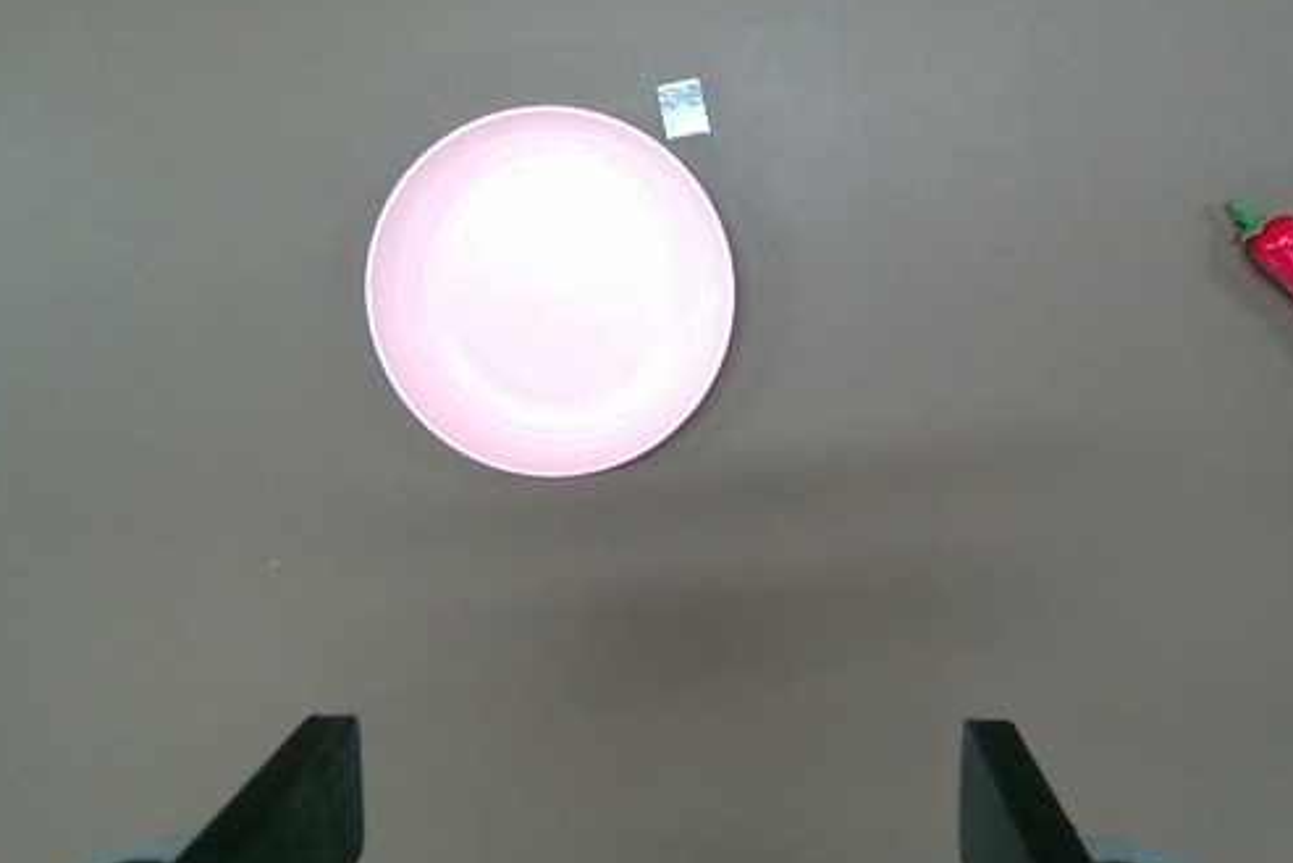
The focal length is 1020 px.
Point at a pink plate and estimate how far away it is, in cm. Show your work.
Position in the image: (549, 268)
Edge pixels: (550, 106), (550, 476)
Size in the image = 476 - 106 = 370 px
True size ~ 19.9 cm
Distance = focal length * true size / size in the image = 1020 * 19.9 / 370 = 54.9 cm
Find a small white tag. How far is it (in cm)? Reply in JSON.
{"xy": [683, 108], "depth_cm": 55.7}
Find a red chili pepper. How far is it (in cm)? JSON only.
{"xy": [1283, 247], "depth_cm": 53.6}
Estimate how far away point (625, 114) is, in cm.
55.8
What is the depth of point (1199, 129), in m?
0.55
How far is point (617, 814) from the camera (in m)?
0.60
